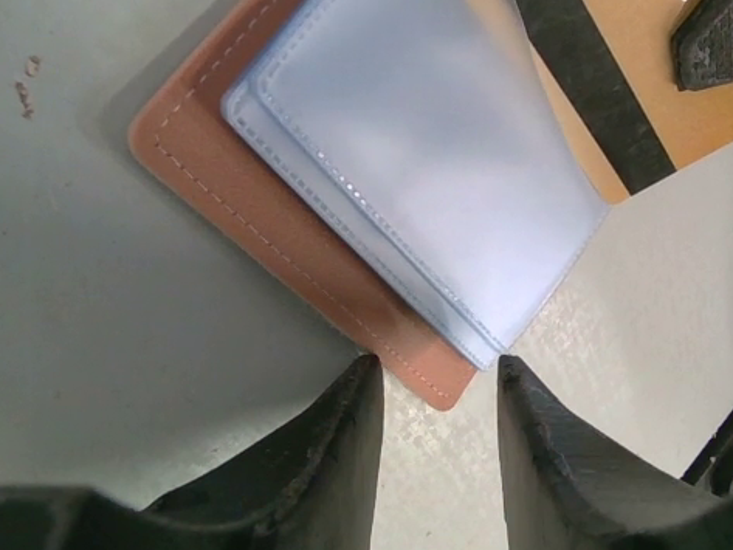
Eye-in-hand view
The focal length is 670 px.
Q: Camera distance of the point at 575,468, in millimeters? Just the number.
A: 79
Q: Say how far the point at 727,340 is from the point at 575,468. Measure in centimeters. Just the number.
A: 24.0
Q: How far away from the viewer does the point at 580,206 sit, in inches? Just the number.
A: 6.2
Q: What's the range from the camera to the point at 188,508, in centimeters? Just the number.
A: 7.2
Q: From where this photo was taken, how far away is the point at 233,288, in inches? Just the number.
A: 4.9
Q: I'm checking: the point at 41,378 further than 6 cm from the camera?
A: Yes
